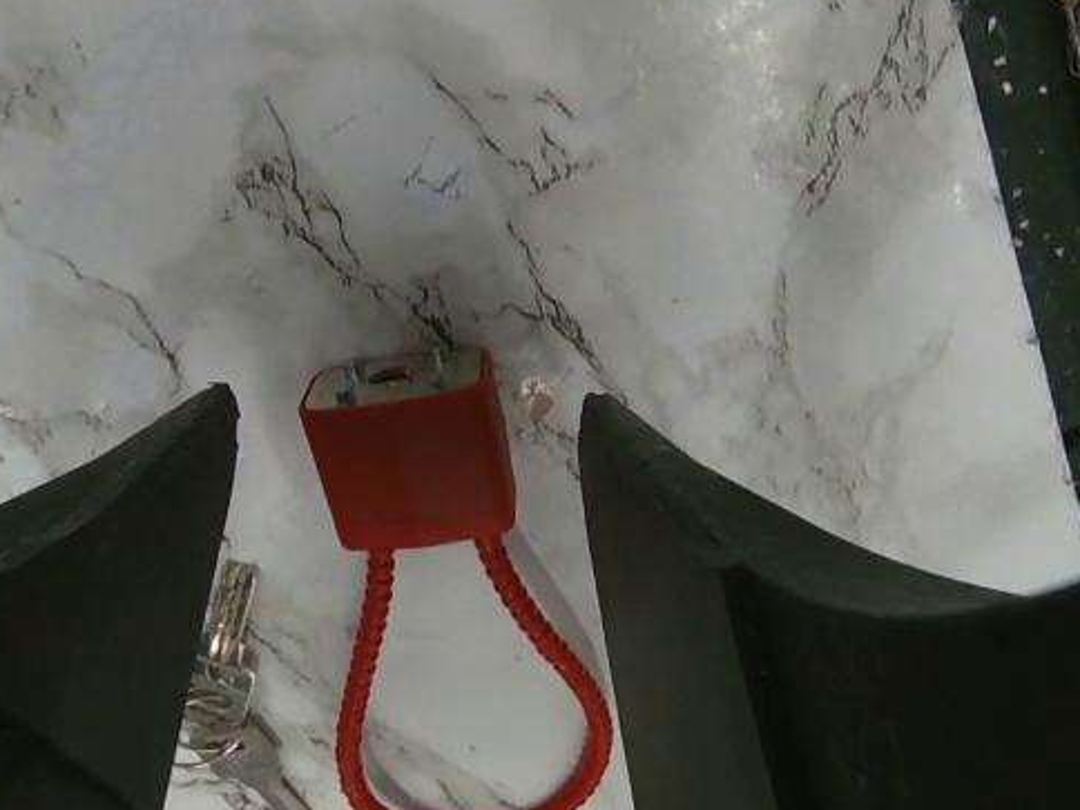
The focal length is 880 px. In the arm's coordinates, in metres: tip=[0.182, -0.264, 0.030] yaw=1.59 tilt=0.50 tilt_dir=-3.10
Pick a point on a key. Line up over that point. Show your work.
Key: pixel (248, 759)
Where the gripper would land: (408, 417)
Error right in the picture: about -0.041 m
Error up in the picture: about -0.104 m
Picture right, in the arm's axes = (cos(yaw), sin(yaw)) = (cos(1.59), sin(1.59)) = (-0.019, 1.000)
Picture up, in the arm's axes = (-sin(yaw), cos(yaw)) = (-1.000, -0.019)
Move = error right * picture right + error up * picture up = -0.041 * (-0.019, 1.000) + (-0.104) * (-1.000, -0.019) = (0.105, -0.039) m
New position = tip + move = (0.182, -0.264) + (0.105, -0.039) = (0.287, -0.303) m
Length of the move = sqrt(0.105^2 + (-0.039)^2) = 0.112 m
Lined up before the move (within 0.02 m)? 0.112 >= 0.02, so no
